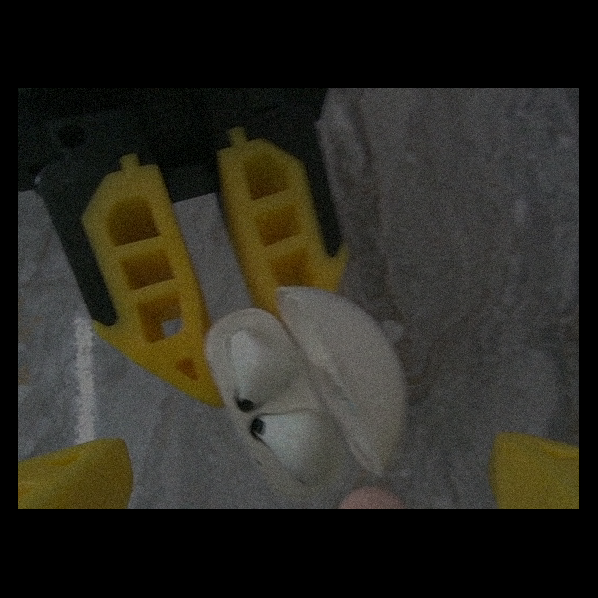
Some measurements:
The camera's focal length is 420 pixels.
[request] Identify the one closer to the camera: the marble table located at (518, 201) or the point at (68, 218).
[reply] point at (68, 218)
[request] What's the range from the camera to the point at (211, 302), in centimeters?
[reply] 33.3
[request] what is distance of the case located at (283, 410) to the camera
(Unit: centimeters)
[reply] 9.6
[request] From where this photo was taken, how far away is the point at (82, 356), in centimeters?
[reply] 31.0
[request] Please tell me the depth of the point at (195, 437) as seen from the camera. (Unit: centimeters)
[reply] 29.3
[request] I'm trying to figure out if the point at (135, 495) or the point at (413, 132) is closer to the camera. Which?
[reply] point at (135, 495)
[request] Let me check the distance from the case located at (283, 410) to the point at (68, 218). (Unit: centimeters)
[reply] 6.5
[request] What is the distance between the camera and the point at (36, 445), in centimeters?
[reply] 28.5
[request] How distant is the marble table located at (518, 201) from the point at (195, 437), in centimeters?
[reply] 35.2
